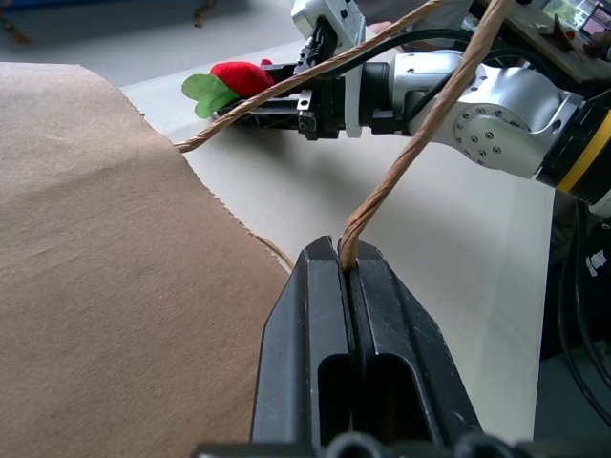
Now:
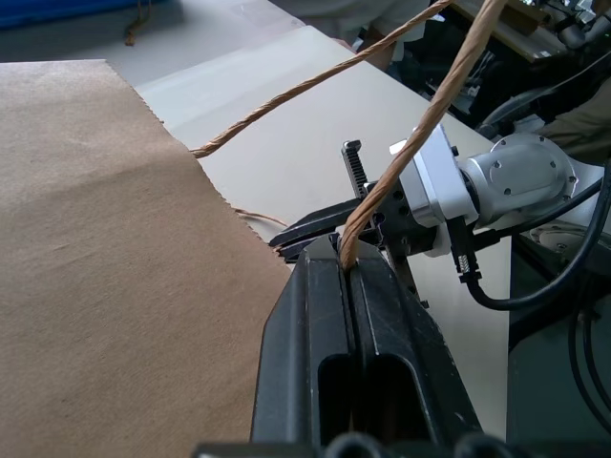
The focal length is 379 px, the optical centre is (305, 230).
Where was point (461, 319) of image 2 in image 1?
[491, 319]
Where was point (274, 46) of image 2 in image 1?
hidden
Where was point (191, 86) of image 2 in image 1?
hidden
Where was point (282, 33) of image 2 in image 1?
hidden
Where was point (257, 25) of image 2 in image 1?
hidden
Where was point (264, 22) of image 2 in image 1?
hidden
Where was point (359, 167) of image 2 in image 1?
hidden
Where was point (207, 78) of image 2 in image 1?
hidden
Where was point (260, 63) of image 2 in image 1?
hidden
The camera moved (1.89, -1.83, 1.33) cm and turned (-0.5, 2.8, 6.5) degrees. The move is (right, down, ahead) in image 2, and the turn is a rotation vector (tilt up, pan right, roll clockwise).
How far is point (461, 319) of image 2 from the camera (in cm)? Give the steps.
Same point in image 1: (491, 319)
Lens distortion: small
Without the rotation = (491, 319) rotated by (0.5, -2.8, -6.5) degrees = (477, 293)
Disparity in y = 293 - 319 = -26 px
Pixels from centre = 293 - 230 = 63 px
Depth = (focal length · move down - pixels from centre · move ahead) / disparity = (379 · (-1.83) - 63 · 1.33) / (-26) = (-693.57 - 83.79) / (-26) = -777.36 / (-26) = 29.9 cm
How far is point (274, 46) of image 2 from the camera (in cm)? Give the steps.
Same point in image 1: hidden, so can't triangulate
Estimated depth ≈ 48.3 cm
